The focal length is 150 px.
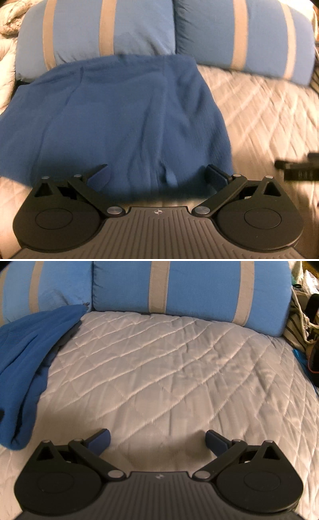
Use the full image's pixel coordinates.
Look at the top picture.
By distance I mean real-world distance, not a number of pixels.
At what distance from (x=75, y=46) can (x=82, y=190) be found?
1.291ft

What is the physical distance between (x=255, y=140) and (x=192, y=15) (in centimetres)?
31.4

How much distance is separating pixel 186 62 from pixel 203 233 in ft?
0.942

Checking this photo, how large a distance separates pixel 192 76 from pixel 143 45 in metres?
0.173

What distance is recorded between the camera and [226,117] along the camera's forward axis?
240mm

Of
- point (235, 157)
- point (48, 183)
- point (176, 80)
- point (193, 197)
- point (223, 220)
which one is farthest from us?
point (176, 80)

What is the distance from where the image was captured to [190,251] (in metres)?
0.037

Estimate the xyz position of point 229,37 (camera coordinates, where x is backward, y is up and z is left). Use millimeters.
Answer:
(-278, 241, -179)

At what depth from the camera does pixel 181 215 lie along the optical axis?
0.187 feet

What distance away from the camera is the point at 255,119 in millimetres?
231

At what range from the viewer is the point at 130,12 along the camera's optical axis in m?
0.268

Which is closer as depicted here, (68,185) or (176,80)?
(68,185)

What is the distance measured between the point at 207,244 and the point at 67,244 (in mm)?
51

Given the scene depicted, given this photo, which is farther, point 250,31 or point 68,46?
point 68,46

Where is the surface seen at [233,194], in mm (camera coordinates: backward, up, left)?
(-69, -34, -42)

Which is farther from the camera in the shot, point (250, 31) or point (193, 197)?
point (250, 31)

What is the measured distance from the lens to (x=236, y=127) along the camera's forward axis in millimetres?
222

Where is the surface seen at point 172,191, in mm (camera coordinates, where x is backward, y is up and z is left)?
(-126, -53, -14)

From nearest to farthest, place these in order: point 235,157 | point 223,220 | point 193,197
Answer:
point 223,220, point 193,197, point 235,157

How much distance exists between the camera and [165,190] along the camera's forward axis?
12.6cm

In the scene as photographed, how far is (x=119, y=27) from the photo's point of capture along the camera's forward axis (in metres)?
0.285

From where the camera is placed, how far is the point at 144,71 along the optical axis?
0.242m

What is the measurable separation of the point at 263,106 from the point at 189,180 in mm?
260
